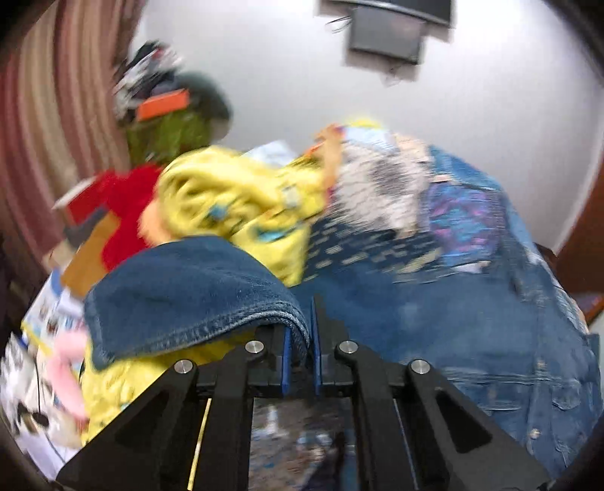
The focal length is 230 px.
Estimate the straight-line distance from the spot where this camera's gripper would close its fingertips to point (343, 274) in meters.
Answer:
0.149

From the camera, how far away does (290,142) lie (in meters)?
1.346

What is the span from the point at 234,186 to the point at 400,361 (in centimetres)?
29.0

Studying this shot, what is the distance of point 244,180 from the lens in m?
0.308

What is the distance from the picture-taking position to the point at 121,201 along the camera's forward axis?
30.1 cm

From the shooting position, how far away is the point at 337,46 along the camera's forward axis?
35.46 inches

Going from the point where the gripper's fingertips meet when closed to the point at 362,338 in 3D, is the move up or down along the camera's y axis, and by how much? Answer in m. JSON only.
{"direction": "down", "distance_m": 0.058}

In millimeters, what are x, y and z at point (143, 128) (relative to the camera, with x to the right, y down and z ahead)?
(-862, -624, 929)

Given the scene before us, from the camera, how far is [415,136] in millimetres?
1142

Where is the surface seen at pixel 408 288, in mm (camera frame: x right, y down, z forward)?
(126, 53, 251)

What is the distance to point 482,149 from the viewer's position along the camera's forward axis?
1.038 metres

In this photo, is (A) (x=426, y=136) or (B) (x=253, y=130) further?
(B) (x=253, y=130)

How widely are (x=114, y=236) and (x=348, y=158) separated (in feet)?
1.487

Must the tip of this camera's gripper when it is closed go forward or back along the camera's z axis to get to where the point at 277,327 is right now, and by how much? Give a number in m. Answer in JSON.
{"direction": "back", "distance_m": 0.041}

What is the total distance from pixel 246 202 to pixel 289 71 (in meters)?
1.183

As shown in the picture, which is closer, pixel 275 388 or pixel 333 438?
pixel 275 388

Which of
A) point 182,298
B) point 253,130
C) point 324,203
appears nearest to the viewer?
point 182,298

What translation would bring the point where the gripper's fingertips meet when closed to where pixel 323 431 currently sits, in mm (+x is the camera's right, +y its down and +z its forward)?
(21, 150, 42)

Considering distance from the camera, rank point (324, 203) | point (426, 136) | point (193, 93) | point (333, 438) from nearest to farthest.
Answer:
point (333, 438) → point (324, 203) → point (193, 93) → point (426, 136)

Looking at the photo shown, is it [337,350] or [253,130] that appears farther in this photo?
[253,130]

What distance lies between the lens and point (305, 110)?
119.7 centimetres

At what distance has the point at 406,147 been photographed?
21.28 inches

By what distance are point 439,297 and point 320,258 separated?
16.0cm

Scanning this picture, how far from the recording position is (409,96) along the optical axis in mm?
995

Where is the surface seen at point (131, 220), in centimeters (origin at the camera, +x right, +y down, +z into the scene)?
(-27.3, -3.7, 29.7)

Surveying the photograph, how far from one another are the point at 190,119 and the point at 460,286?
1416mm

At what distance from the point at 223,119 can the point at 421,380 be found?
5.269 ft
